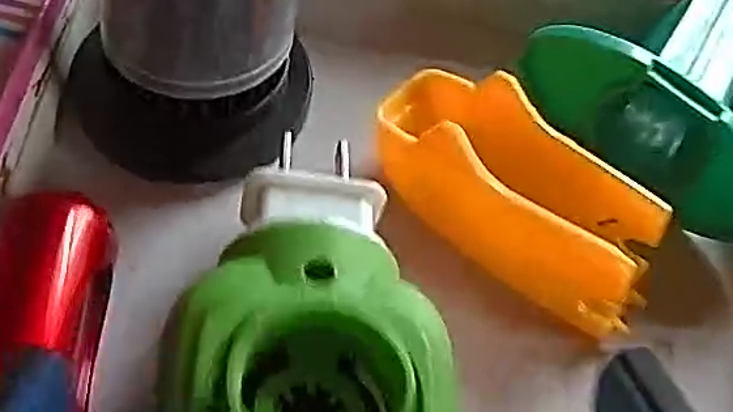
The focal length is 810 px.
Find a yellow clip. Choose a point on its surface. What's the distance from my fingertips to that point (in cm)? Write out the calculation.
Where the fingertips would meet: pixel (329, 346), depth ≈ 13.1 cm
Yellow clip: pixel (529, 204), depth ≈ 15.6 cm
Ahead = object depth − fingertip depth = 15.6 − 13.1 = 2.5 cm
Right of the fingertips ≈ 4.0 cm
Down from the fingertips ≈ -2.1 cm
Straight-line distance = √(ahead² + right² + down²) = √(2.5² + 4.0² + (-2.1)²) = 5.2 cm
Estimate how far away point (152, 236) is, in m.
0.169
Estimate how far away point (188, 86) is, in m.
0.165
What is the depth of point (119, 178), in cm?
17.6
